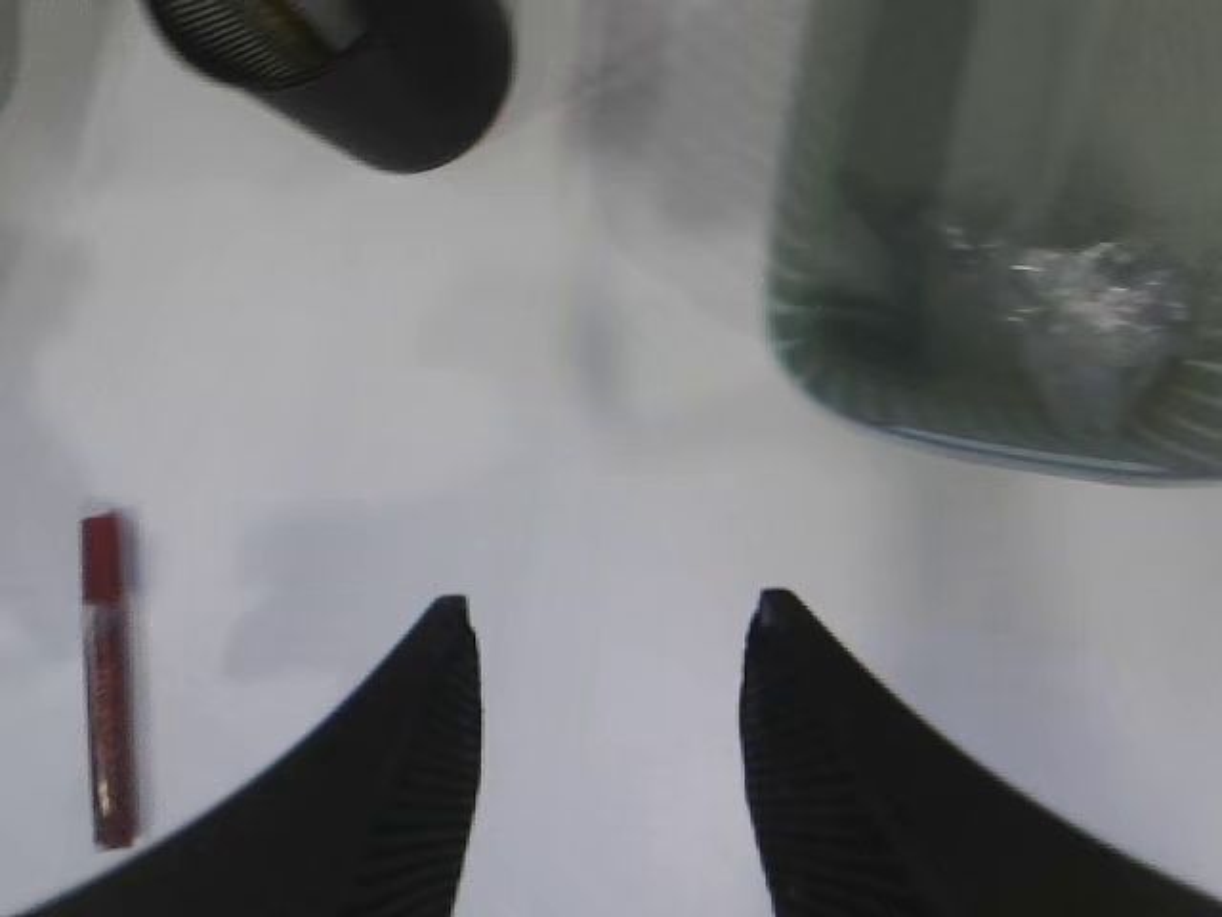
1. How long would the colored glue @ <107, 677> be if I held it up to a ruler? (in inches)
approx. 5.2 inches
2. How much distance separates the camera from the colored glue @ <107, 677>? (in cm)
approx. 37.0 centimetres
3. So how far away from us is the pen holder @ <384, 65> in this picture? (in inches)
approx. 10.6 inches
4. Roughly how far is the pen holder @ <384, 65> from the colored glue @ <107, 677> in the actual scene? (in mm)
approx. 261 millimetres
